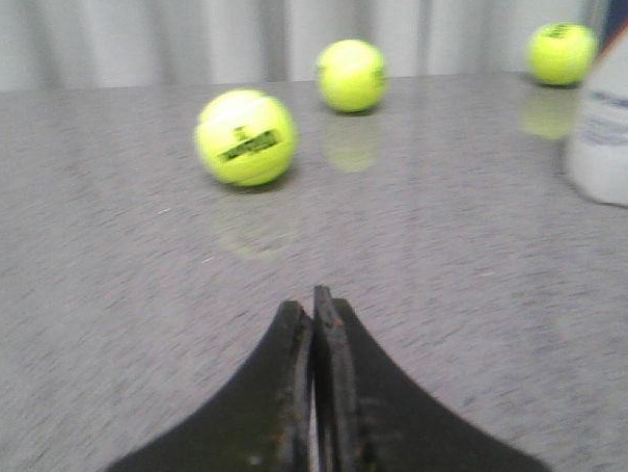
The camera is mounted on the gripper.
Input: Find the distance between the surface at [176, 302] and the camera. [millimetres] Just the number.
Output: 265
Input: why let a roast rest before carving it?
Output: Resting lets the juices redistribute and thicken a bit, so less runs out when you slice it.
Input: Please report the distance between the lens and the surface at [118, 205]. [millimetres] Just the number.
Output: 359
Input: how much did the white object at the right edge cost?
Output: Can't tell from the photo, as nothing in view shows what it cost.
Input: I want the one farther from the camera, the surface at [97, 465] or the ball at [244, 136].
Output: ball at [244, 136]
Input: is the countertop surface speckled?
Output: Yes, it's a grey surface with lighter speckles all over.
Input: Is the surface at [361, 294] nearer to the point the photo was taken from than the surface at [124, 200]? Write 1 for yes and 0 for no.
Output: 1
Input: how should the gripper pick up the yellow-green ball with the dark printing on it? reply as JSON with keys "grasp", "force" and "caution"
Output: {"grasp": "close the jaws on opposite sides, around the ball's widest part", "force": "light to moderate, just enough to stop it slipping", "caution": "approach slowly, since a nudge could send it rolling"}
